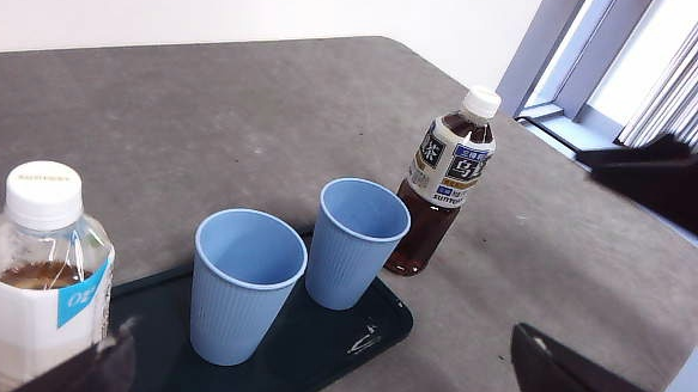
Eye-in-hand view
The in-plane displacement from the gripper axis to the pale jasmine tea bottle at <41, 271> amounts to 5.1 in left and 1.6 in down.
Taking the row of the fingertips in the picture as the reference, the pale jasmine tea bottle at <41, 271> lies above it.
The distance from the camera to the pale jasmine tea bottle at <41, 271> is 9.7 in.
